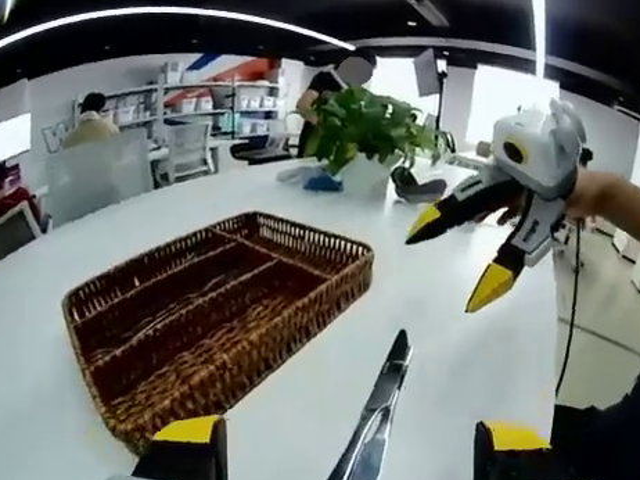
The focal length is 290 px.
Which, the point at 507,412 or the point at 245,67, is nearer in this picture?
the point at 507,412

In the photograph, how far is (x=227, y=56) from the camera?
168.68 inches

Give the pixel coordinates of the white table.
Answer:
(20,378)

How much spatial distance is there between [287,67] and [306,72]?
513mm

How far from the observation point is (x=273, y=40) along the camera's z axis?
4.427 m

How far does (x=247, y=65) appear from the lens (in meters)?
4.632

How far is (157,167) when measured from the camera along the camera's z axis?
2683mm

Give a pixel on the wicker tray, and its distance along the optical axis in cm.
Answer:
(216, 312), 28.8 cm

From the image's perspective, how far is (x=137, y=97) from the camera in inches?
138.53

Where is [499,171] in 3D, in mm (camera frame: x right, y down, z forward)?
(176, -75, 249)

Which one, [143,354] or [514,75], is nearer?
[143,354]

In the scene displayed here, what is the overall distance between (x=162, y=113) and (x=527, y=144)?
15.941ft

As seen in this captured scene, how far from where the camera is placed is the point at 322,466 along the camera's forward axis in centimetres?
15.9

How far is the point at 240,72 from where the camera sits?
4596mm

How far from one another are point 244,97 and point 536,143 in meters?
5.429

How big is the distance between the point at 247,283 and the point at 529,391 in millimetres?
321

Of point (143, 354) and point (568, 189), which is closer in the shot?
point (568, 189)

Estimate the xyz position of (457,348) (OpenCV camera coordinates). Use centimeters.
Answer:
(14.5, 11.3, 26.8)

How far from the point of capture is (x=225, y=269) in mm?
386
